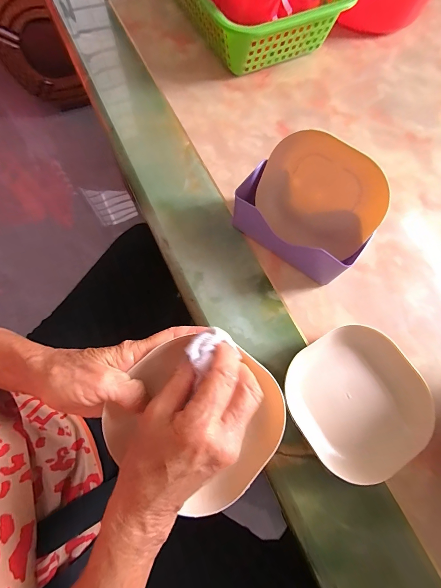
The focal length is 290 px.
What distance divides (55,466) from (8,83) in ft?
4.687

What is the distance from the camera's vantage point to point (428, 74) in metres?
0.475

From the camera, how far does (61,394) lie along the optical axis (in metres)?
0.214

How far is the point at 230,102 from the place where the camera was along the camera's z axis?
44.2 centimetres

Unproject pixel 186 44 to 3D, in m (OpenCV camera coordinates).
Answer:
(-0.056, -0.414, 0.479)

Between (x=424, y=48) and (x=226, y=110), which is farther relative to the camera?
(x=424, y=48)

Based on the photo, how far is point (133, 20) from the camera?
486mm

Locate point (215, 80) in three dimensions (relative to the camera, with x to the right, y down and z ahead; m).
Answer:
(-0.009, -0.338, 0.457)

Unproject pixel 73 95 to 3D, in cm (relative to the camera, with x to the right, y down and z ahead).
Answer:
(-50.6, -68.5, 99.6)

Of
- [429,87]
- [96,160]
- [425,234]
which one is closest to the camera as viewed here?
[425,234]

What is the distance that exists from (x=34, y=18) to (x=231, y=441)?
3.875 ft

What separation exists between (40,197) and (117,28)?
0.930 m

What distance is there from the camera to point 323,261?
0.308 m

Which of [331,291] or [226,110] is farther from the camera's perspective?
[226,110]

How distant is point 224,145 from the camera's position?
414 mm

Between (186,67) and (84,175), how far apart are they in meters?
0.891

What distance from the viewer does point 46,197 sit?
1.208 metres

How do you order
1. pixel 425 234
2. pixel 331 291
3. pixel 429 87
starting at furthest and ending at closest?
pixel 429 87
pixel 425 234
pixel 331 291

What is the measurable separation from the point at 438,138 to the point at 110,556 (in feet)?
1.998

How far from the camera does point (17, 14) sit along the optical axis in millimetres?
785

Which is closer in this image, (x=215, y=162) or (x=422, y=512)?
(x=422, y=512)

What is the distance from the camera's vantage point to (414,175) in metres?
0.408

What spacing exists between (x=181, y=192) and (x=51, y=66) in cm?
92.3
